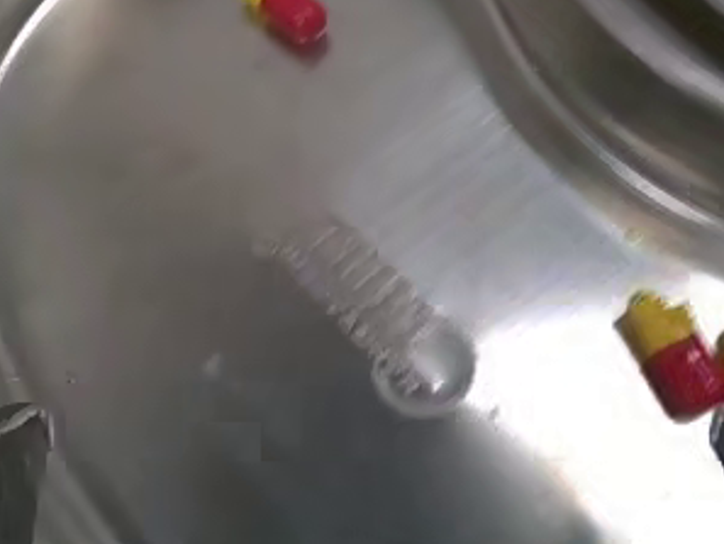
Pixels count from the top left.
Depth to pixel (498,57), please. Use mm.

167 mm.

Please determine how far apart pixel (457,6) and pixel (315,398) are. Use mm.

74 mm.

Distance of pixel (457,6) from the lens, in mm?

171 mm.

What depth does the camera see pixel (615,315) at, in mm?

148 mm.

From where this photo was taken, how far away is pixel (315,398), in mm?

146 mm.

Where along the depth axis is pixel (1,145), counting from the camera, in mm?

162 mm.

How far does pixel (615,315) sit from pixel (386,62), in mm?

58 mm.

